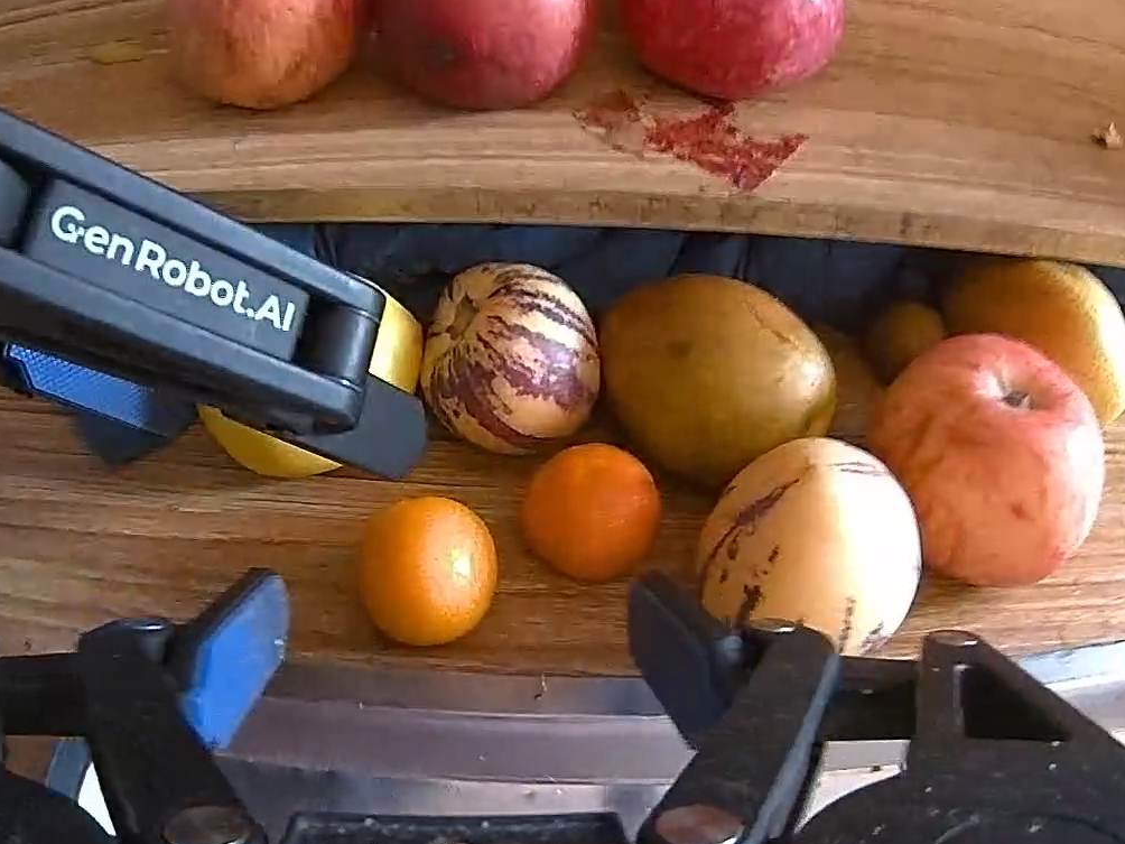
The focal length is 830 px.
<question>Give me the width of the small orange at <591, 511>, please.</question>
<answer>1.3 inches</answer>
<question>Nearer to camera: the red-yellow apple at <989, 435>, or the small orange at <591, 511>?</question>
<answer>The red-yellow apple</answer>
<question>what is distance between the yellow fruit at <1058, 308> and the small orange at <591, 511></question>
<answer>5.7 inches</answer>
